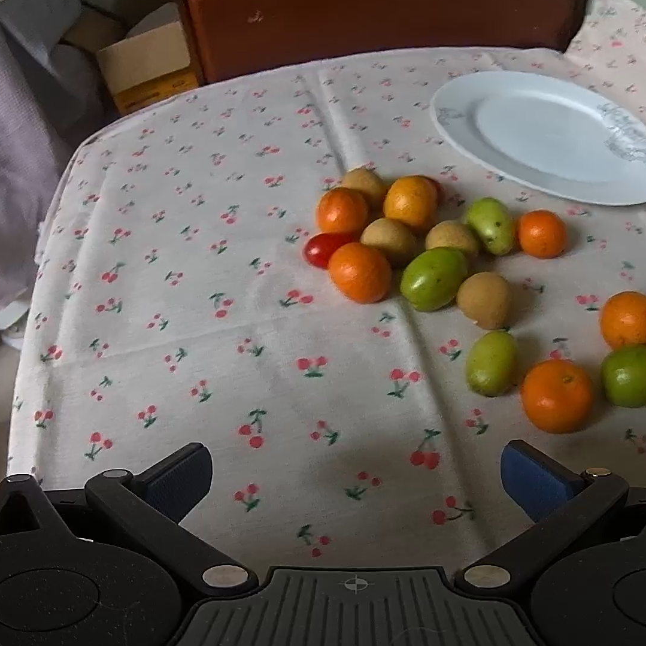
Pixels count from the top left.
Q1. If the robot must leave behind whichever item appears nearer the top of the photo, which of the oval green fruit at 491,363 or the small red tomato at 324,249 does it take?
A) the small red tomato
B) the oval green fruit
A1. B

Q2. Sweeping your eyes across this photo in one direction, from which side, right or left, should you start so that the small red tomato at 324,249 is seen before the round green fruit at 632,373?
A) right
B) left
A2. B

Q3. For a narrow frame that holds only half the photo, right or left, which half should go in so the part of the white plate at 555,140 is included?
A) right
B) left
A3. A

Q4. A crop window starts centred on the image; to move it farther from the white plate at 555,140, should it slide left or right?
A) left
B) right
A4. A

